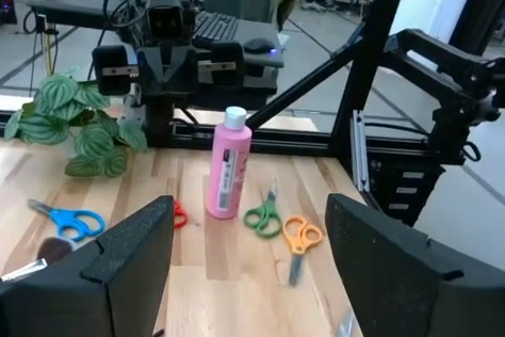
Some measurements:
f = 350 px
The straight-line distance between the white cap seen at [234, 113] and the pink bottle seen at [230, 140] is 35 millimeters.
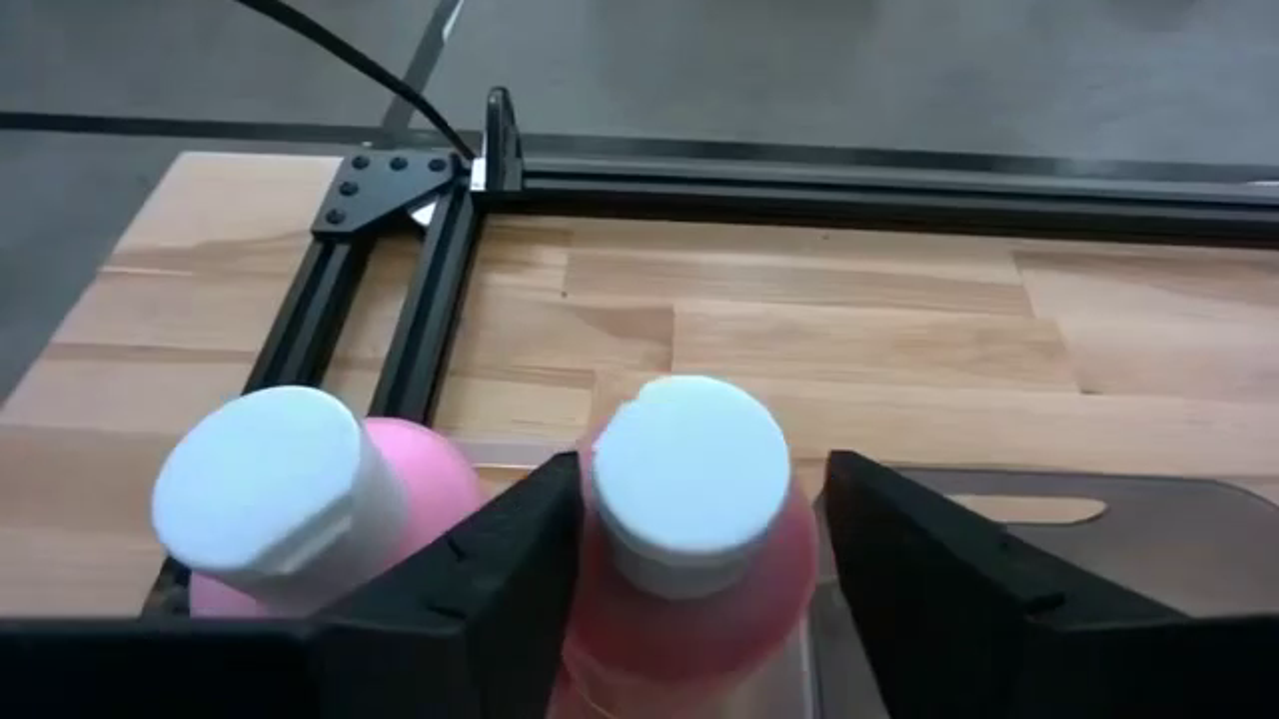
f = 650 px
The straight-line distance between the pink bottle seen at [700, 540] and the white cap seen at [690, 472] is 9 millimeters.
